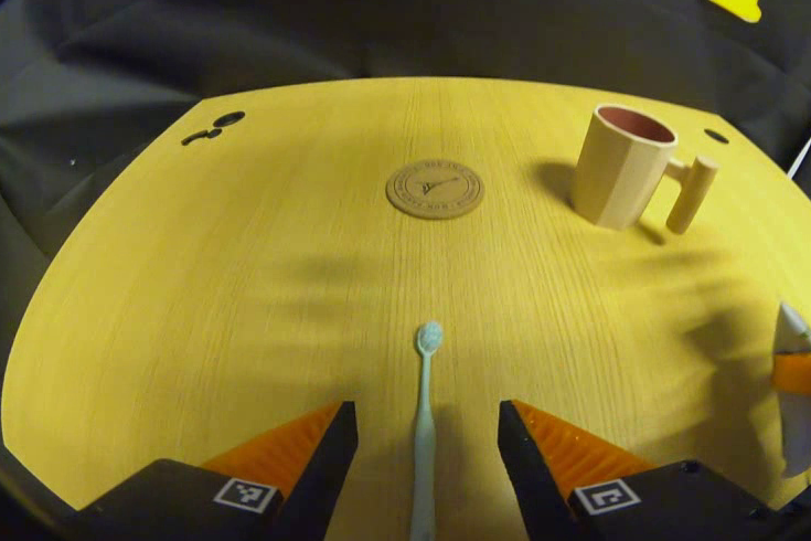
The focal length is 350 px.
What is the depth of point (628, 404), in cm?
17.9
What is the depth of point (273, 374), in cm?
19.6
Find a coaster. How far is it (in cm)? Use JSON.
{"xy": [435, 188], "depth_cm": 33.0}
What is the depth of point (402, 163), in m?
0.364
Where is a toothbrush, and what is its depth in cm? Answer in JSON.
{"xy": [422, 448], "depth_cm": 16.4}
